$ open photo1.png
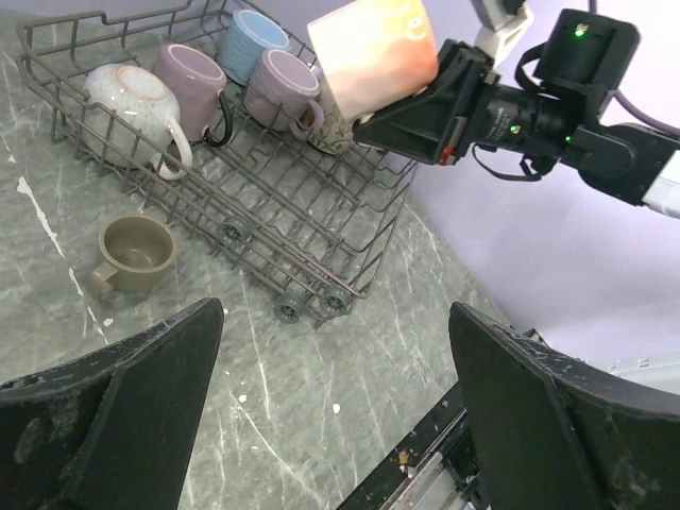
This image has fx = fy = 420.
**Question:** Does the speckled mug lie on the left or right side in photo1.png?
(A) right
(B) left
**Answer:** (B) left

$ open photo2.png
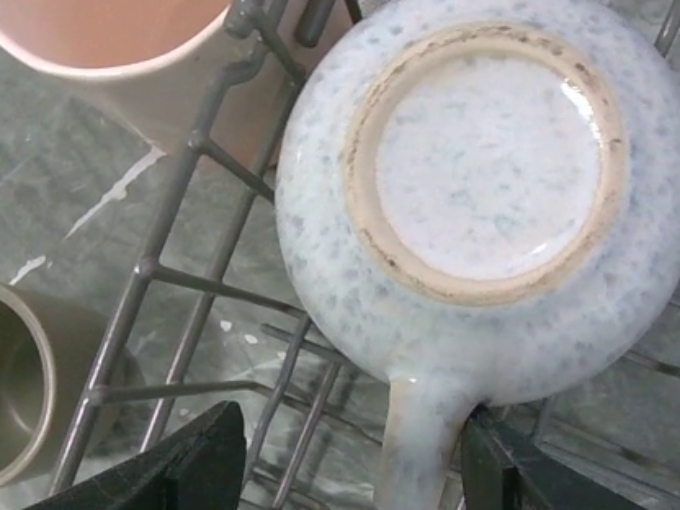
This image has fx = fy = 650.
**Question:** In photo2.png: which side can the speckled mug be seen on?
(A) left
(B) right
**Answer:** (B) right

